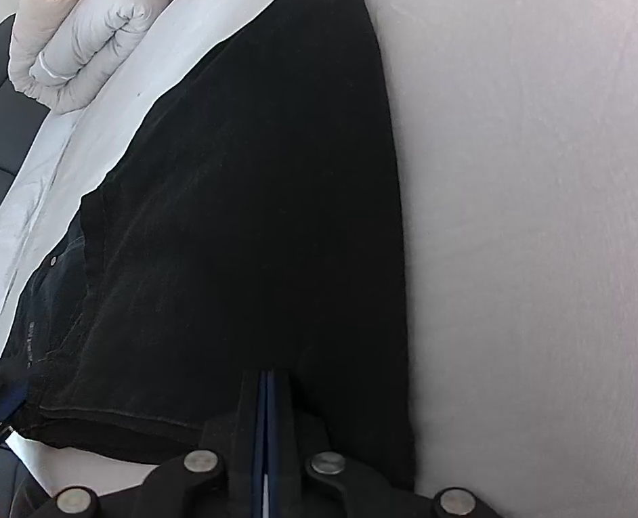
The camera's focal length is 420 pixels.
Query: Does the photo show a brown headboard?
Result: no
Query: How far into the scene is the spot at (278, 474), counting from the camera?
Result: ~7.8 cm
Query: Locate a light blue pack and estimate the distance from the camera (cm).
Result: no light blue pack in this image
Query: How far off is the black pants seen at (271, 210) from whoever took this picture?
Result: ~16.0 cm
